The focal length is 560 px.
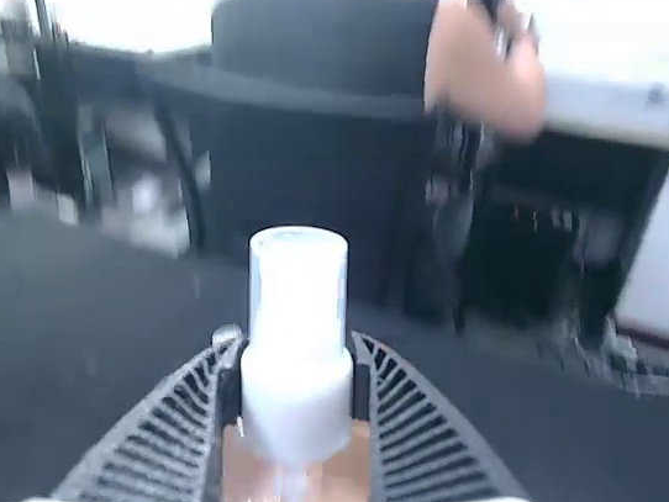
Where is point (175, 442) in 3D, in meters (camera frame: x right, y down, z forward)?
(-0.026, 0.032, 0.093)

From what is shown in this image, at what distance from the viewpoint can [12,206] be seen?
0.751 metres

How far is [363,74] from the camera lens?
0.766 meters

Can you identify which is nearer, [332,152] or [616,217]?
[332,152]

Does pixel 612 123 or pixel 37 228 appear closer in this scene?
pixel 37 228

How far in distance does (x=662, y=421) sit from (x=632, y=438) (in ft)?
0.120

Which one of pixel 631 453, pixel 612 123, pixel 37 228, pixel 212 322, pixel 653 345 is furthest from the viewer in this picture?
pixel 653 345

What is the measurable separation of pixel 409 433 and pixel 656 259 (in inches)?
71.26

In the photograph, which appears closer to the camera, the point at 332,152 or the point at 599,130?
the point at 332,152

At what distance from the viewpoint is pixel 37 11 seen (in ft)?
6.826

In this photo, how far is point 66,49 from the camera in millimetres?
2134

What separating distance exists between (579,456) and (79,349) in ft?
1.401

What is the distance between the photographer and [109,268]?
0.623 m

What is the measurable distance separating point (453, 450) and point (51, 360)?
487 mm

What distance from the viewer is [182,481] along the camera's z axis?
0.085 metres

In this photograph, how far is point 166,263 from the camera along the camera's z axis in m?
0.633

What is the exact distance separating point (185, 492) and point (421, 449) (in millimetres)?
38

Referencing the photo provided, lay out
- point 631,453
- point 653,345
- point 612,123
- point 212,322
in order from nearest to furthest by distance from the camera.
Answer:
point 631,453, point 212,322, point 612,123, point 653,345

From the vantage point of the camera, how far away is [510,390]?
480 millimetres

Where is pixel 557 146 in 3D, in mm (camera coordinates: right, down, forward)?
(569, -268, 1446)

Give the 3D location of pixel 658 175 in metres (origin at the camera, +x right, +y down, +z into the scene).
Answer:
(0.782, -0.182, 1.372)

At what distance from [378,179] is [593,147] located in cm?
89.8

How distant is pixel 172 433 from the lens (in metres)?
0.094
